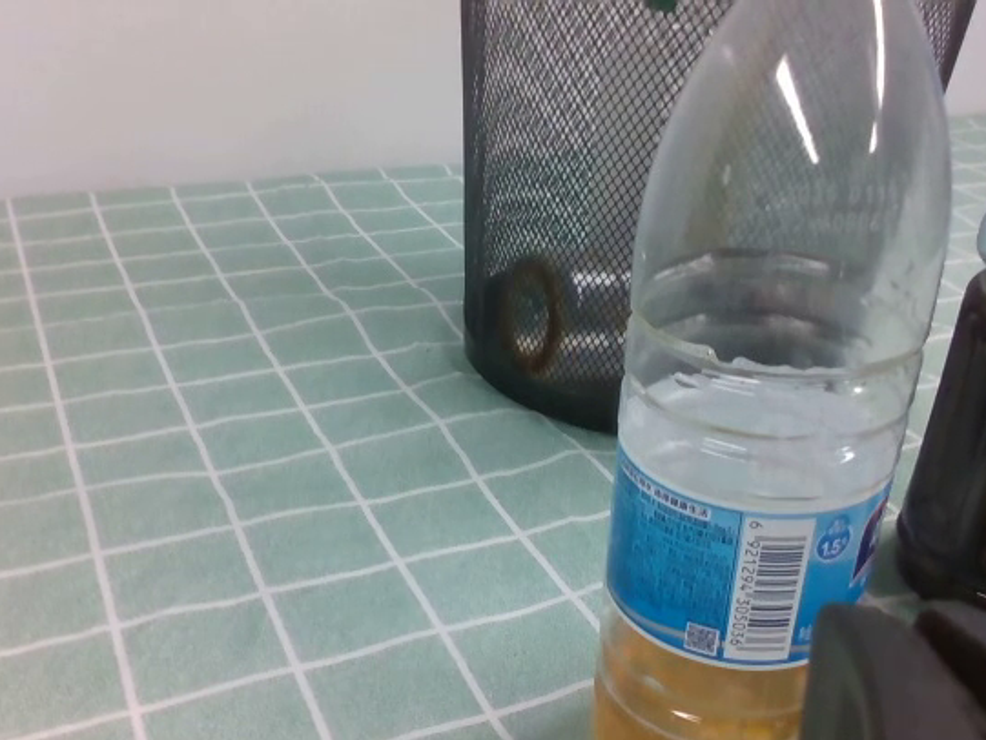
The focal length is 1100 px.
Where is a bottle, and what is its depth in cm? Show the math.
Location: (790, 241)
Endpoints: (624, 385), (903, 432)
Size in the image = √((903 − 624)² + (432 − 385)²) = 283 px
Actual size ≈ 5.9 cm
Depth = focal length × actual size ÷ size in the image = 1100 × 5.9 ÷ 283 = 22.9 cm
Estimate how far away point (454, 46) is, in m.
0.73
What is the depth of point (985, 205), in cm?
72.2
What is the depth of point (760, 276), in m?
0.22
